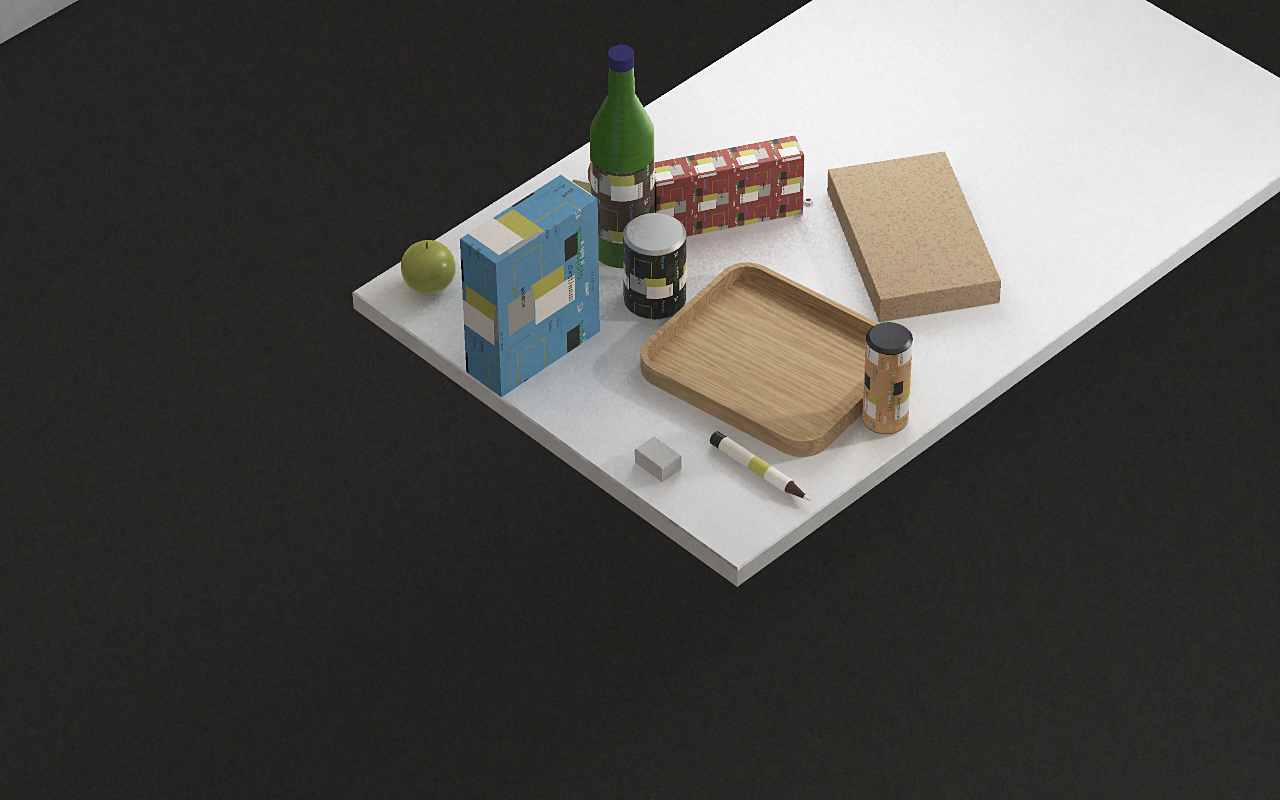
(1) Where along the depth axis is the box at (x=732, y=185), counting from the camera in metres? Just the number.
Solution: 4.87
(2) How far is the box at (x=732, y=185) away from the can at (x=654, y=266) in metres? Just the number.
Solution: 0.19
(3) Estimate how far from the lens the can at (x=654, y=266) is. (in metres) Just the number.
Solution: 4.74
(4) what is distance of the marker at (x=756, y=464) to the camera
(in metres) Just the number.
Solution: 4.61
